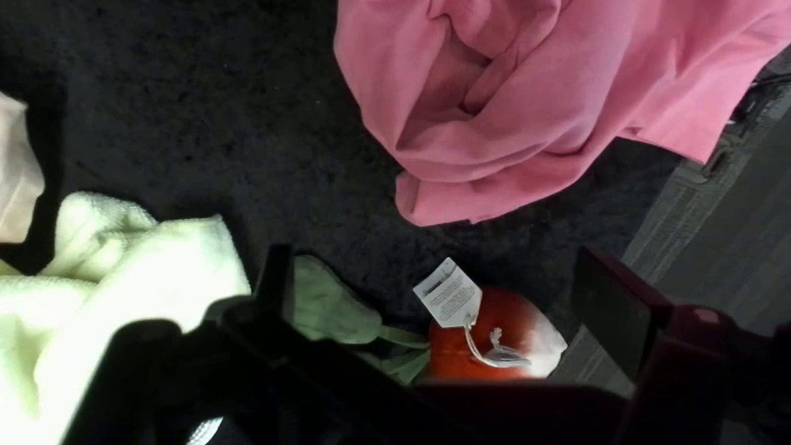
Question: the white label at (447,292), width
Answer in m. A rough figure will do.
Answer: 0.03 m, roughly.

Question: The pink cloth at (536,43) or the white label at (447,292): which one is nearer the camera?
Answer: The pink cloth.

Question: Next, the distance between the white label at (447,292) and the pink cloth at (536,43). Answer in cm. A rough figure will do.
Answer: About 16 cm, straight-line.

